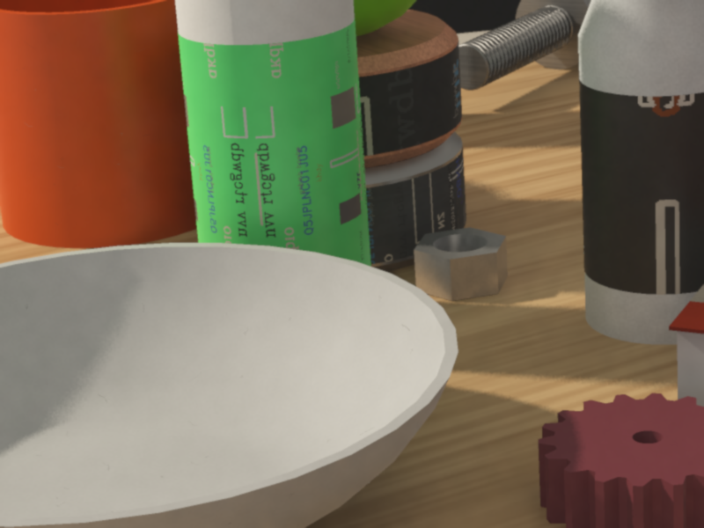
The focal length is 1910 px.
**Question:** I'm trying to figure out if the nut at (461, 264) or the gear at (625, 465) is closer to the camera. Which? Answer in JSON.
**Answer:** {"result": "gear"}

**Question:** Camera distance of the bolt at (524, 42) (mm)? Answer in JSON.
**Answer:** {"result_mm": 789}

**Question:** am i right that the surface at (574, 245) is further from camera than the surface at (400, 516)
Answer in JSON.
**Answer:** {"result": true}

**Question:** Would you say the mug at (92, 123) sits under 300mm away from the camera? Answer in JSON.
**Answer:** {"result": false}

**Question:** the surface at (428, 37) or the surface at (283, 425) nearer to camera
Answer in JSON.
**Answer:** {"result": "surface at (283, 425)"}

